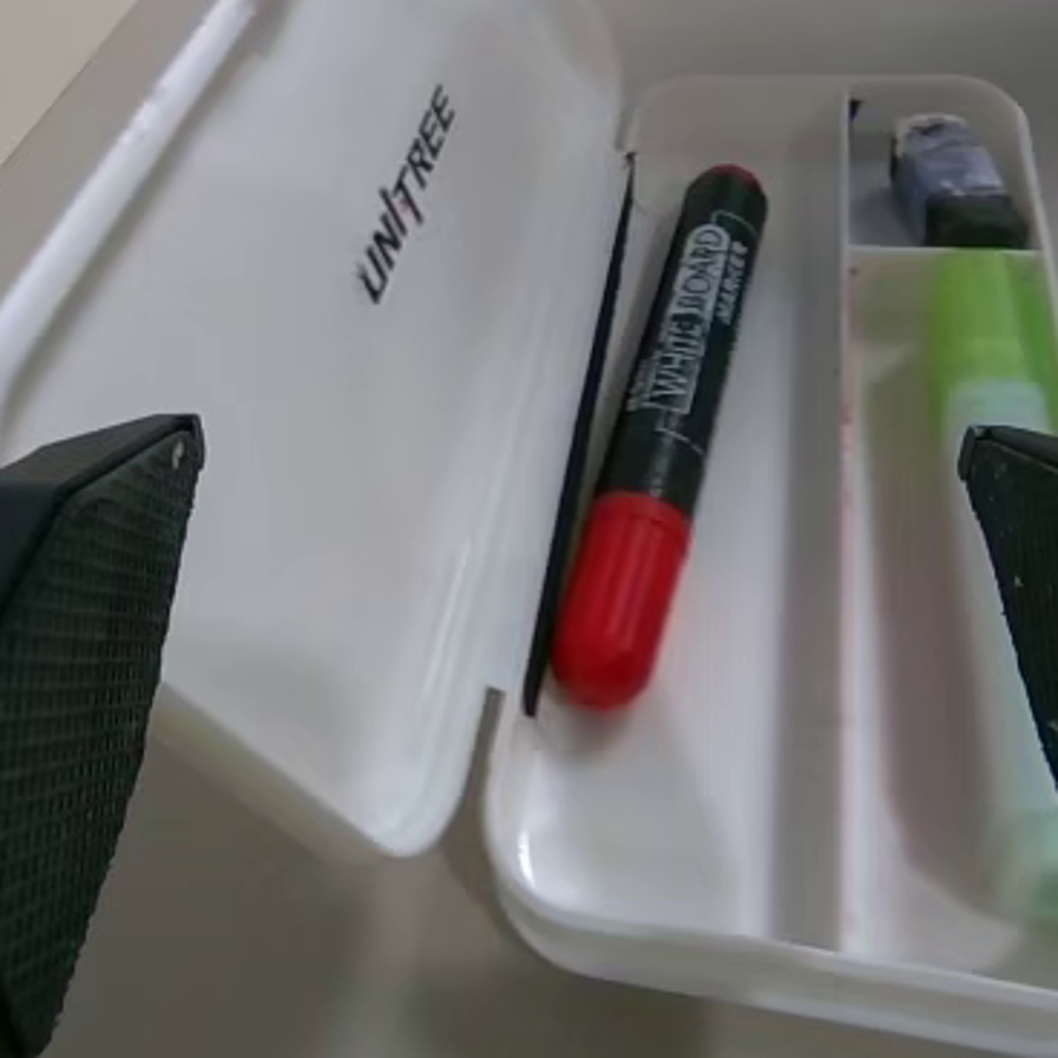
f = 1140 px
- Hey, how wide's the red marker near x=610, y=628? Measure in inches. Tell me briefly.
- That'd be about 0.6 inches.
